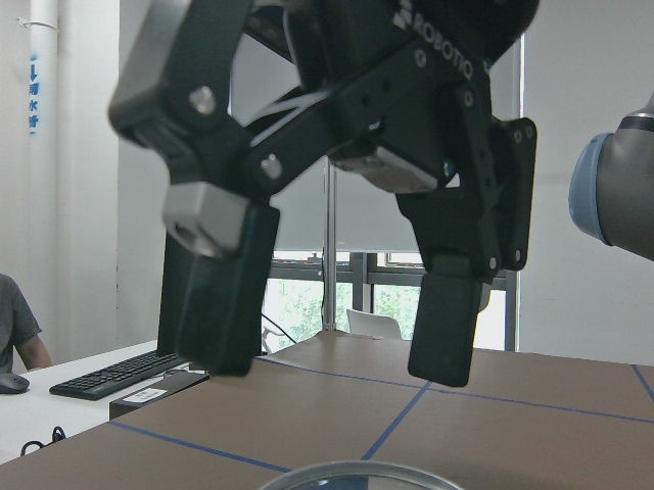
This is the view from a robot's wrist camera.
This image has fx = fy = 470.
The spot at column 389, row 373 vs the spot at column 22, row 175: is the first one farther from the camera? Answer: No
In terms of distance from the camera, does the spot at column 439, row 185 exceed the spot at column 61, row 49? Answer: No
Range to the spot at column 469, row 412? Give it in cm. Answer: 79.8 centimeters
Give me the range from the camera to the spot at column 382, row 16. Give it in cm. Answer: 13.3 centimeters
